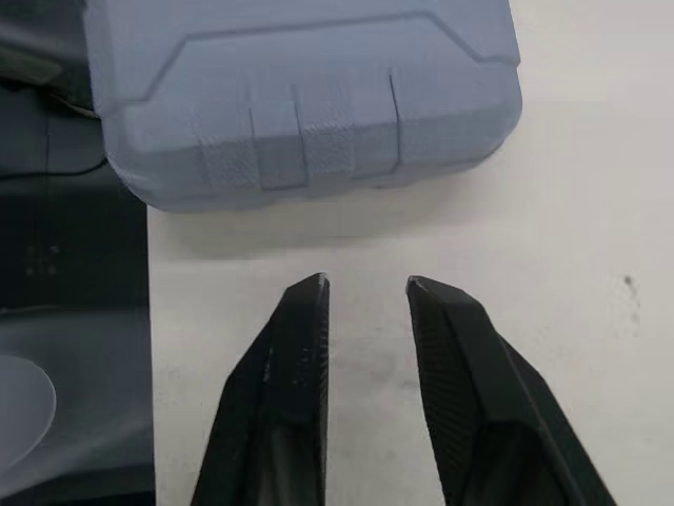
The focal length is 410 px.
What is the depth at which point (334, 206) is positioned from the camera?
0.140 metres

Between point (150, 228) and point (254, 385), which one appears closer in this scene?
point (254, 385)

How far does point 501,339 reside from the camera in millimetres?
68

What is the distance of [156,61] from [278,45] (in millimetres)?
32

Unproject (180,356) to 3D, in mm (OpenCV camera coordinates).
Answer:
(-54, 34, 138)

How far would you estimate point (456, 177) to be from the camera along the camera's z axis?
0.470 ft

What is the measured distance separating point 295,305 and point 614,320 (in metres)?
0.133

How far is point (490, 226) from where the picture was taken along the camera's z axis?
144 mm

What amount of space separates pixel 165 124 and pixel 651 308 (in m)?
0.177

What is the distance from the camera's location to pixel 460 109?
11.6cm

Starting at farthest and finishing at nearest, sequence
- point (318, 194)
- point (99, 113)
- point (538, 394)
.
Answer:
1. point (318, 194)
2. point (99, 113)
3. point (538, 394)

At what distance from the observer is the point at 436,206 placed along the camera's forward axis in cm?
14.3

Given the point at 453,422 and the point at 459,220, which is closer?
the point at 453,422

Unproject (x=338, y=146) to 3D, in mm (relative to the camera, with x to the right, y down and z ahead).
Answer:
(0, -31, 114)

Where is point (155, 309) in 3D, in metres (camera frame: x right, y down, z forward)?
(-0.062, 0.018, 0.138)

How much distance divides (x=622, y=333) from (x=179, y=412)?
161 millimetres

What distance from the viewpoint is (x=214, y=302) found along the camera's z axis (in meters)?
0.140

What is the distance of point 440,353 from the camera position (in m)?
0.073

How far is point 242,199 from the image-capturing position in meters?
0.126

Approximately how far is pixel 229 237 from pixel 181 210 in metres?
0.017

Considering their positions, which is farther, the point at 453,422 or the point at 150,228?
the point at 150,228

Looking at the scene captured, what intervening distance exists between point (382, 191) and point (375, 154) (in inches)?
0.94

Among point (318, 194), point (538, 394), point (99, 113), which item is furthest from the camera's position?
point (318, 194)
